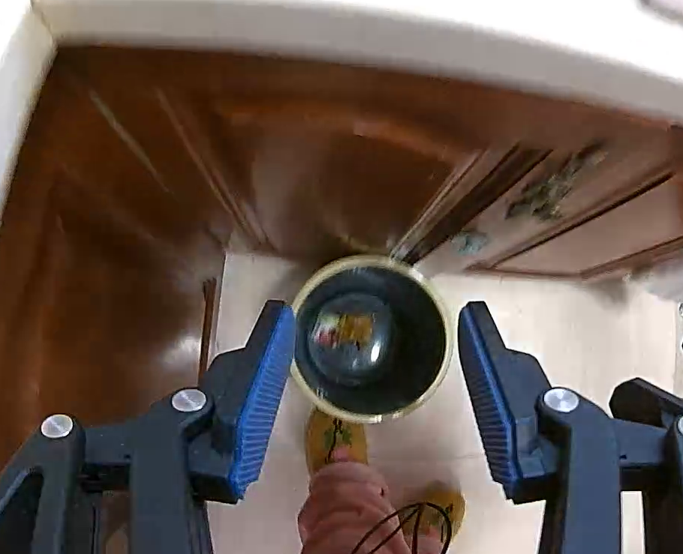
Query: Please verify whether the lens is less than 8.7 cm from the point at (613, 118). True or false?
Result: False
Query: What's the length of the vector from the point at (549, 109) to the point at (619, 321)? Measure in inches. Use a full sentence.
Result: The vector from the point at (549, 109) to the point at (619, 321) has a length of 36.2 in.
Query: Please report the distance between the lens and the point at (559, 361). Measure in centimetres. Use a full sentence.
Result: Along the camera's viewing axis, the point at (559, 361) is 92.2 cm out.
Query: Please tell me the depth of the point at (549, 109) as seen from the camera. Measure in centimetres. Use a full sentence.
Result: From where the picture was taken, the point at (549, 109) is about 21.5 cm away.
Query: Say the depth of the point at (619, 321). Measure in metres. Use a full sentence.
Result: From the viewpoint of this photo, the point at (619, 321) is 0.939 m away.
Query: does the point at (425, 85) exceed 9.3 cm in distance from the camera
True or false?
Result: True
